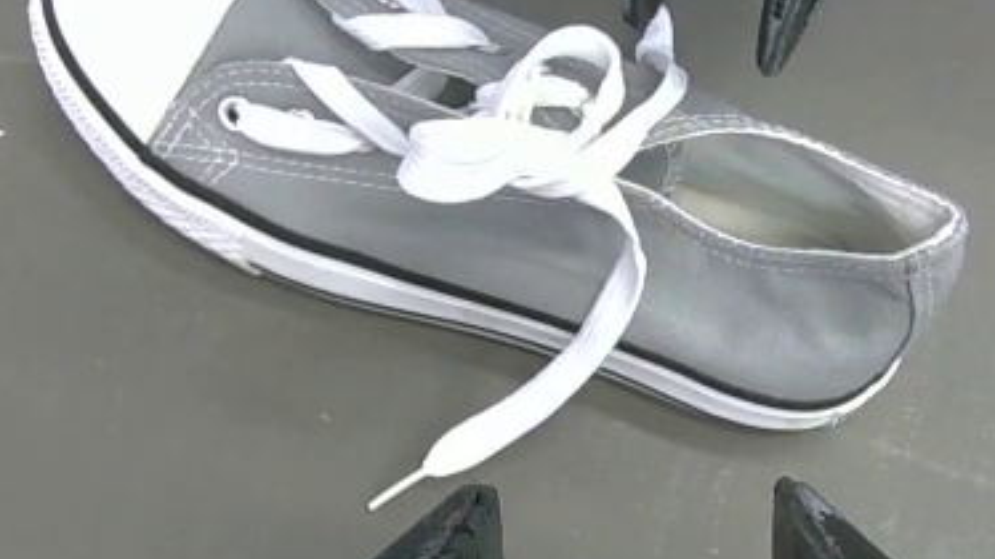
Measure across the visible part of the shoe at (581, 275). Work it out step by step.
Actual size ≈ 21.5 cm
Opposite edges: (102, 161), (904, 352)
Size in pixels = √((904 − 102)² + (352 − 161)²) = 824 px
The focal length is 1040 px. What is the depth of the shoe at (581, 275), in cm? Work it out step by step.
Distance = focal length × actual size / size in pixels = 1040 × 21.5 / 824 = 27.1 cm
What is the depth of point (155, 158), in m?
0.269
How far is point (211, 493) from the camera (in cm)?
27.6
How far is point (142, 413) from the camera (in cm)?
28.0
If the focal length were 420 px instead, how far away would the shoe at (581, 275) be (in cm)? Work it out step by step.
Distance = focal length × actual size / size in pixels = 420 × 21.5 / 824 = 11.0 cm
